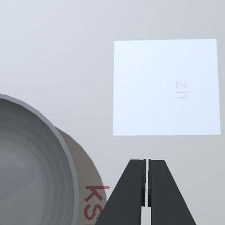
end effector approach offset of the bowl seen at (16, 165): 92 millimetres
hand lateral shift for the bowl: 100 millimetres to the left
